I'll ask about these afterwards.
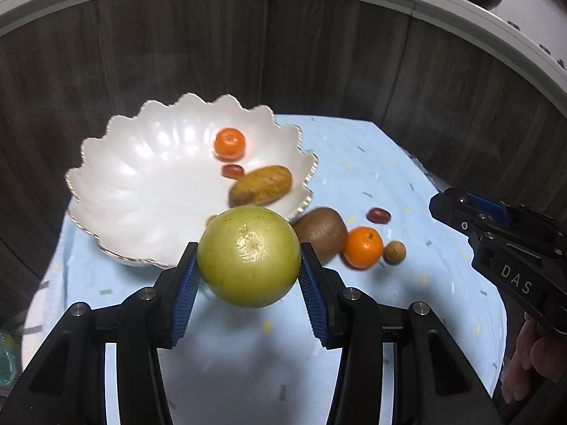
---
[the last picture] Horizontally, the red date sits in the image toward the right.
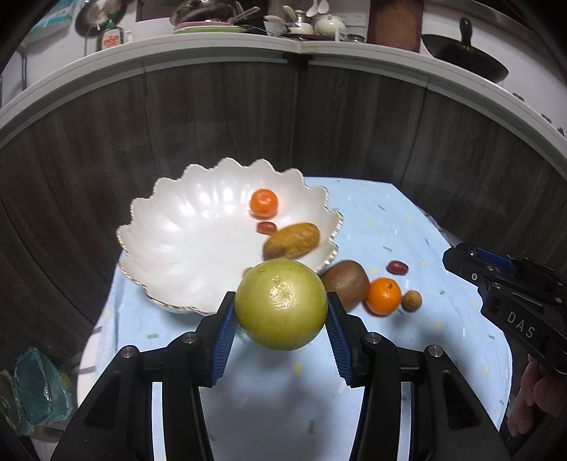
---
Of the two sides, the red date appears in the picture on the right.
